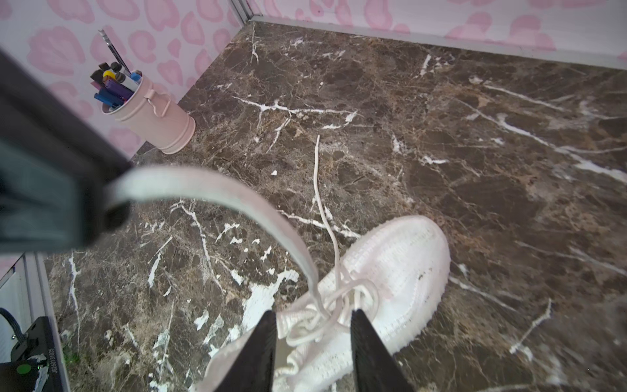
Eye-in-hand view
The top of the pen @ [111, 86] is 5.5 inches above the table.
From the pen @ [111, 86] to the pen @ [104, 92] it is 0.7 inches.
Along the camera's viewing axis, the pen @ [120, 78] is 13.6 inches out.
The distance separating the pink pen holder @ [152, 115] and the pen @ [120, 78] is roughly 2.4 inches.
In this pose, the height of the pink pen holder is 4.2 inches.
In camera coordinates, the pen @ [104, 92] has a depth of 13.5 inches.
